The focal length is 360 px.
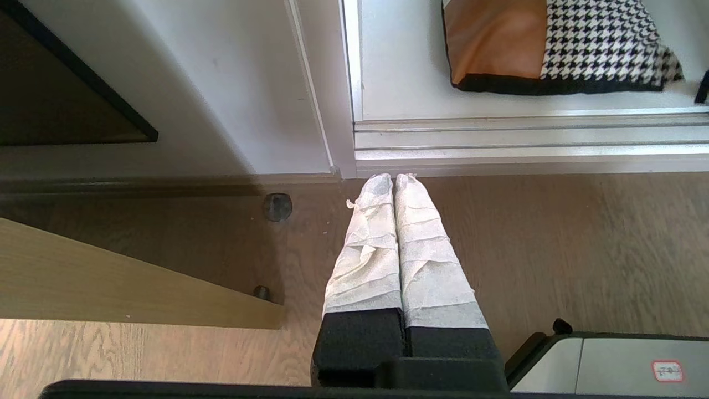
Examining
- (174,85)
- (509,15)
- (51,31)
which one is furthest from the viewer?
(509,15)

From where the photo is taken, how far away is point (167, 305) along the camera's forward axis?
11.87 inches

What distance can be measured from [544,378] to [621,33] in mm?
616

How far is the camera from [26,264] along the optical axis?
0.585 feet

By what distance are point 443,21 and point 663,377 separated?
0.714 m

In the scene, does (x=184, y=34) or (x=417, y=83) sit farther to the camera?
(x=417, y=83)

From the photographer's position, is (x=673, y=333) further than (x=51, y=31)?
Yes

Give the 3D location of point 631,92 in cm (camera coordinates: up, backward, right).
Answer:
(23.8, -75.5, 58.1)

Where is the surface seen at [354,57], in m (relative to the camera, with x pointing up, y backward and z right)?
(0.245, -0.595, 0.000)

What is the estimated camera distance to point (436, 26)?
84.4cm

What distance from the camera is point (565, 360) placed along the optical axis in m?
0.445

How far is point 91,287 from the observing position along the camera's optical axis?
8.67 inches

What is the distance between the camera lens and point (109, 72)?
17.33 inches

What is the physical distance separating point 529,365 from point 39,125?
0.749 metres

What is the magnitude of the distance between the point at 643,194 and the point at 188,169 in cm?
93.7

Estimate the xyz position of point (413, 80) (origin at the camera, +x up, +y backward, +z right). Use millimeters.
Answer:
(275, -791, 128)

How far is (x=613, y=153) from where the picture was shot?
71.8 cm

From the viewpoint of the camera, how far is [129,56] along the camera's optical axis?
1.372ft

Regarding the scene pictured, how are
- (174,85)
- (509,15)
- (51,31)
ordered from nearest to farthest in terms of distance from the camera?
(51,31) < (174,85) < (509,15)

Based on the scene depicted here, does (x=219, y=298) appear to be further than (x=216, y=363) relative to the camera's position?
No

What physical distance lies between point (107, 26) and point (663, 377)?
73.6 centimetres

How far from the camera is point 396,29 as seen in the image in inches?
33.12

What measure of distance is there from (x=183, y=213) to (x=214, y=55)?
0.463m
